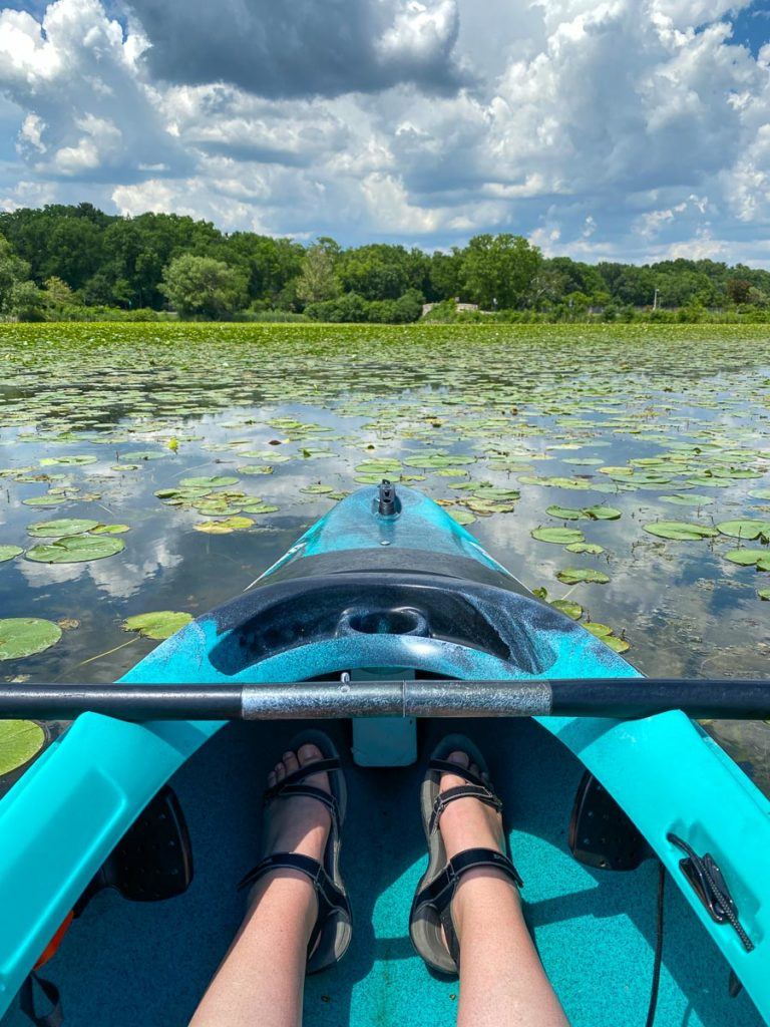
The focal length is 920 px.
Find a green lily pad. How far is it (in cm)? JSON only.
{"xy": [75, 550], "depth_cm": 199.6}
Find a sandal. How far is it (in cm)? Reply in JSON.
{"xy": [318, 873], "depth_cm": 93.2}
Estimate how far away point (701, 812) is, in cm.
76.0
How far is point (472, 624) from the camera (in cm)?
106.6
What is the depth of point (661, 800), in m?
0.786
